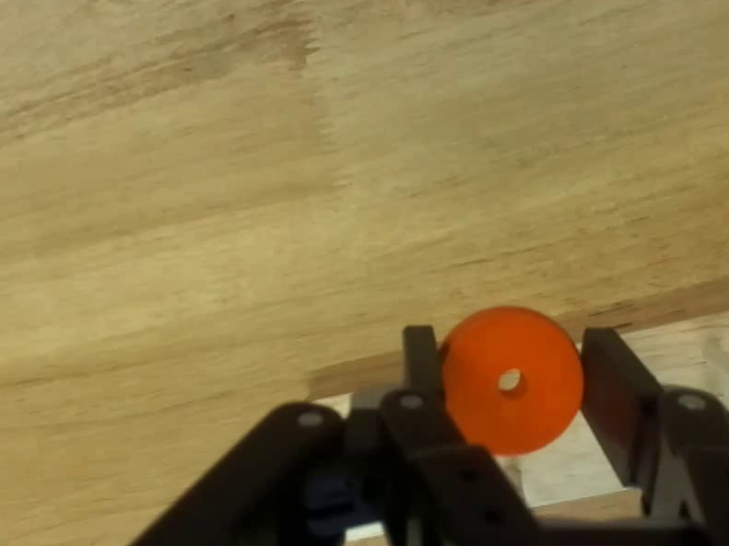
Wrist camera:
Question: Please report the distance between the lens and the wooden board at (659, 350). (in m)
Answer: about 0.22 m

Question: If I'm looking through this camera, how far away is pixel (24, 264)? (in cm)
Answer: about 26 cm

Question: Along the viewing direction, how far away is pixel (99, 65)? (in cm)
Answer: about 25 cm

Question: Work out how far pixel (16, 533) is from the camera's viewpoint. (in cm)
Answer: about 28 cm

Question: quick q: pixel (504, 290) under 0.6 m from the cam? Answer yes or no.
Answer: yes

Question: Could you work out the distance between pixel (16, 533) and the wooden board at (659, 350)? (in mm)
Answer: about 259 mm

